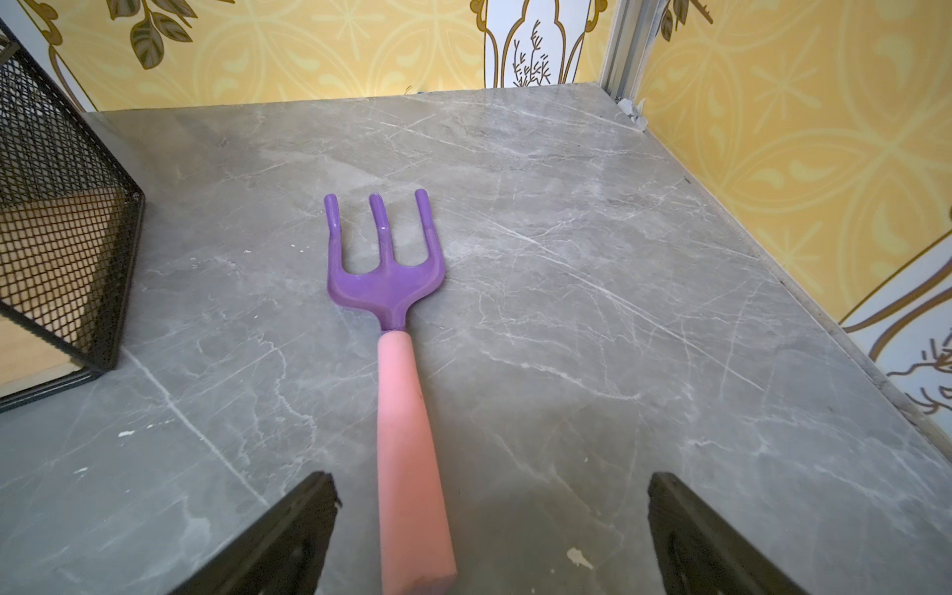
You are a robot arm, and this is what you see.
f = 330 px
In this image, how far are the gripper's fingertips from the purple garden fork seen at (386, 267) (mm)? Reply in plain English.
The distance separating the purple garden fork seen at (386, 267) from the fingertips is 154mm.
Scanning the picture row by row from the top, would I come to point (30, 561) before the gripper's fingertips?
No.
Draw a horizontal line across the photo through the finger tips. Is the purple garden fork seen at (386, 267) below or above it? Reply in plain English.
In the photo, the purple garden fork seen at (386, 267) is above the finger tips.
